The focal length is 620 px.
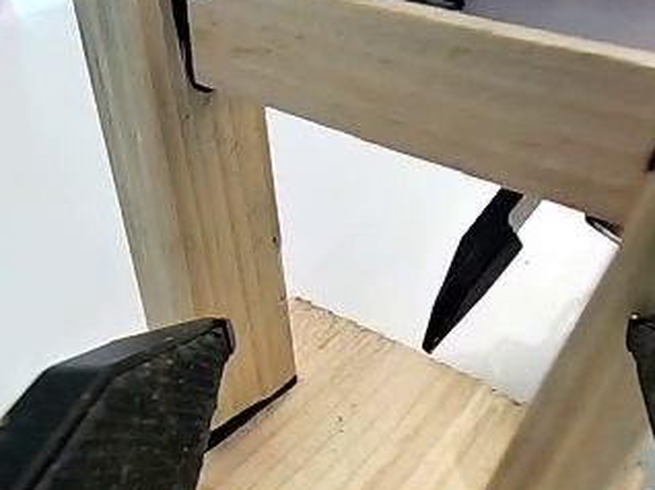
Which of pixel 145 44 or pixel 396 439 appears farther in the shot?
pixel 396 439

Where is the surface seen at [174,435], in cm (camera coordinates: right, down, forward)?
(-2.0, 2.5, 8.3)

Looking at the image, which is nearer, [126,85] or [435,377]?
[126,85]

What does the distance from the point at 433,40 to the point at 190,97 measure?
0.231 feet

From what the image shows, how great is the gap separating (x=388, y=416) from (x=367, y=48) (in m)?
0.135

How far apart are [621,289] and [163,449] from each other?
0.238 ft

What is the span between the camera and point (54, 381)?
7.2 cm

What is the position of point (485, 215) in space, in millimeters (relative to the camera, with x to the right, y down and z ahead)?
(57, -11, 220)

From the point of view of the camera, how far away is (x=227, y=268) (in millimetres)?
185

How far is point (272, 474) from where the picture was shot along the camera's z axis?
197 millimetres

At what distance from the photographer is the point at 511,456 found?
126mm

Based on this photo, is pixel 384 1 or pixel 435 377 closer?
pixel 384 1

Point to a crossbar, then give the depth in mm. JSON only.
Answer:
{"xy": [435, 89], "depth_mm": 118}

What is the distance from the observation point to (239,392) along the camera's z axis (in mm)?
206

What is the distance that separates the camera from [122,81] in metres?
0.158

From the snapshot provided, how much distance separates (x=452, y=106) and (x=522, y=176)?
19 mm

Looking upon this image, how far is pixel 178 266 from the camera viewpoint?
17.7cm

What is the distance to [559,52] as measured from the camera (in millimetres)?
100
